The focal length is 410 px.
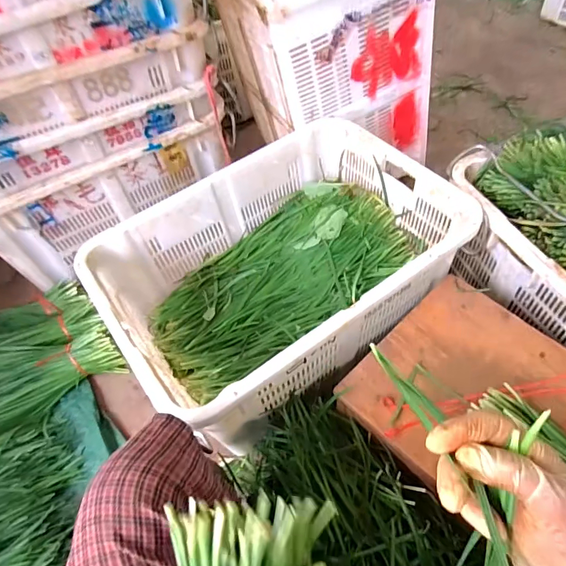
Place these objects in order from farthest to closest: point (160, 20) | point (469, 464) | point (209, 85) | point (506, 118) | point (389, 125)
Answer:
point (506, 118) > point (389, 125) > point (209, 85) > point (160, 20) > point (469, 464)

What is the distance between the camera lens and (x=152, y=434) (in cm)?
46.0

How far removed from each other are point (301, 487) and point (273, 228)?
596 millimetres

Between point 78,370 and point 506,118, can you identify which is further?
point 506,118

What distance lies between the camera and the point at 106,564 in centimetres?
35.8

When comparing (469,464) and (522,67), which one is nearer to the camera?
(469,464)

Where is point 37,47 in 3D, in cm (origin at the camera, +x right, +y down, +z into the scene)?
(-42.9, -40.9, 78.8)

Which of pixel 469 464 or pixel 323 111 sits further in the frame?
pixel 323 111

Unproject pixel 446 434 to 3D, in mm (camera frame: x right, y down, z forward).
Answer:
(109, 101, 257)

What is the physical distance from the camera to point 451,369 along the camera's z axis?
65.1cm

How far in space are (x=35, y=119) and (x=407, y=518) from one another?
978 millimetres

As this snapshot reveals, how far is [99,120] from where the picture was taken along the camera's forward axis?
0.913 m

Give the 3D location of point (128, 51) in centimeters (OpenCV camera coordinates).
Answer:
(-29.1, -43.6, 84.4)

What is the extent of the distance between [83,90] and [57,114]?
0.072 meters

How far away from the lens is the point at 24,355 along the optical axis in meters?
0.990

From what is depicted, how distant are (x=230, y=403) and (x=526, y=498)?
415mm

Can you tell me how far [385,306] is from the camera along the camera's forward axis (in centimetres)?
74.9

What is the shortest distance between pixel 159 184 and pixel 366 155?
1.708 feet

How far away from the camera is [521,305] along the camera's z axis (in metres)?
0.772

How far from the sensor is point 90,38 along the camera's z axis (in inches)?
32.04

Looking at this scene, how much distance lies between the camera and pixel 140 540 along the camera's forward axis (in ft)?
1.207

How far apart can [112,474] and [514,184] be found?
830 mm

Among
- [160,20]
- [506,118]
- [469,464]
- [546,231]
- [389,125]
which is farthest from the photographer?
[506,118]
